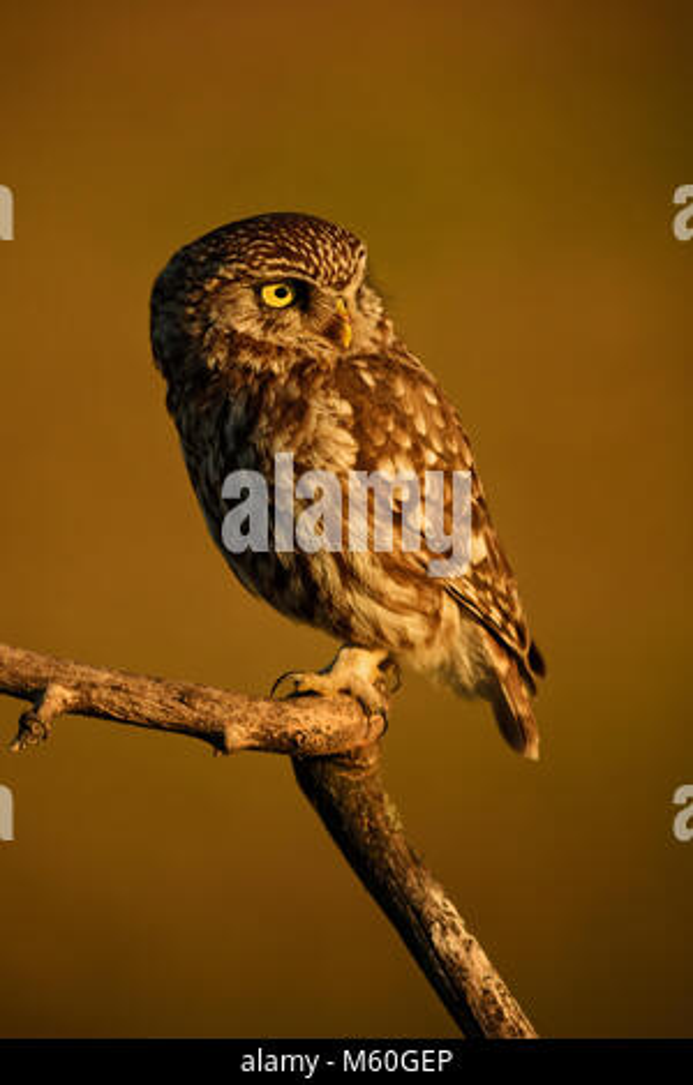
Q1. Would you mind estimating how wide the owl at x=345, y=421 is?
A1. 9.3 centimetres

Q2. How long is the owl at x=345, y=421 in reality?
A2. 21.0 centimetres

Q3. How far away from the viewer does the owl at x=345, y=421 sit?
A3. 57.0 centimetres

